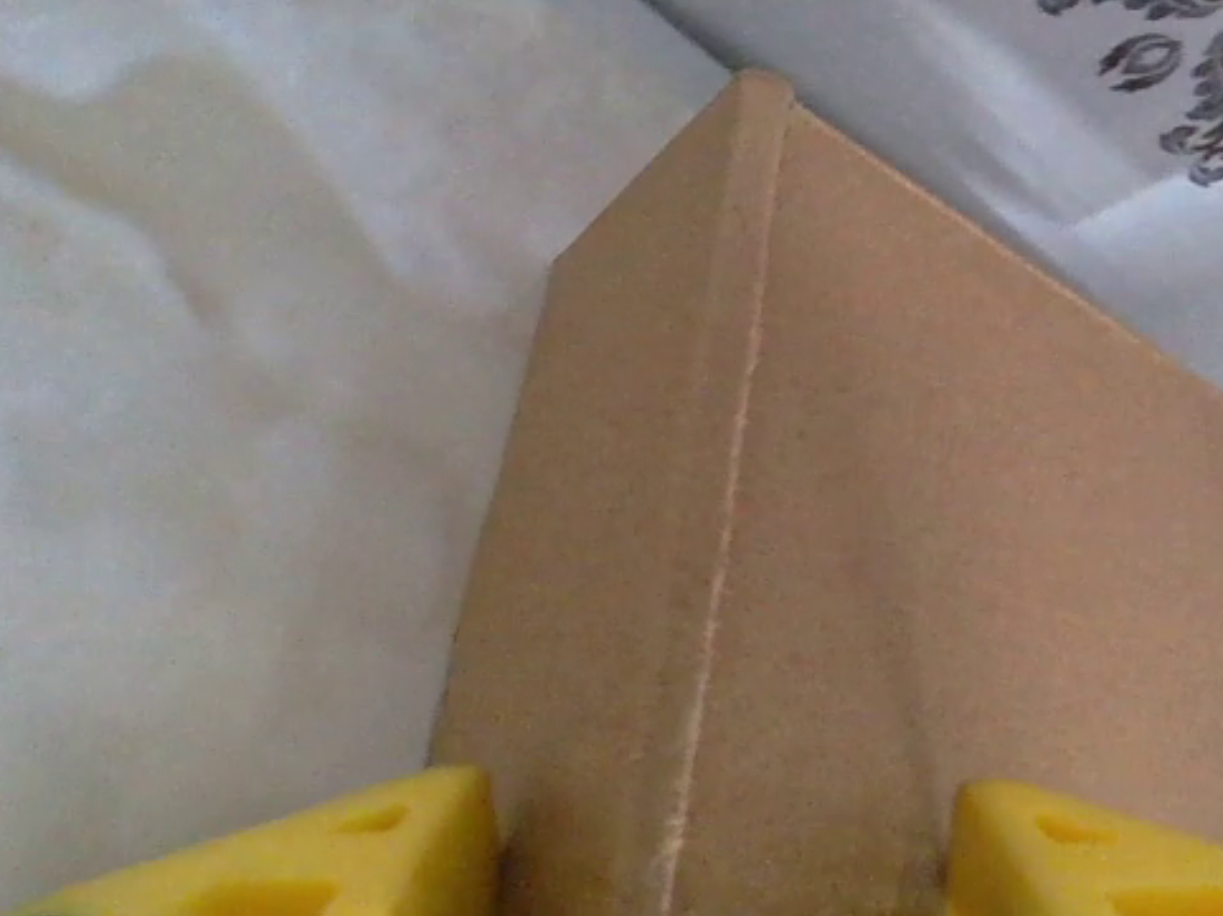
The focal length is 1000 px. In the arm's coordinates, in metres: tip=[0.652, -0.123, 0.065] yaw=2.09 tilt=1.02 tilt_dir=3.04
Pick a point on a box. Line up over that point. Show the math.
Box: pixel (988, 531)
Going straight down, the gripper lands at: (725, 826)
Offset right in the picture ~ 0.028 m
Offset up in the picture ~ 0.031 m
Picture right, in the arm's axes = (cos(yaw), sin(yaw)) = (cos(2.09), sin(2.09)) = (-0.496, 0.868)
Picture up, in the arm's axes = (-sin(yaw), cos(yaw)) = (-0.868, -0.496)
Move = offset right * picture right + offset up * picture up = 0.028 * (-0.496, 0.868) + 0.031 * (-0.868, -0.496) = (-0.041, 0.009) m
Goal = tip + move = (0.652, -0.123) + (-0.041, 0.009) = (0.611, -0.114) m
Distance to move = sqrt((-0.041)**2 + 0.009**2) = 0.042 m
Lined up before the move (within 0.02 m)? 0.042 >= 0.02, so no
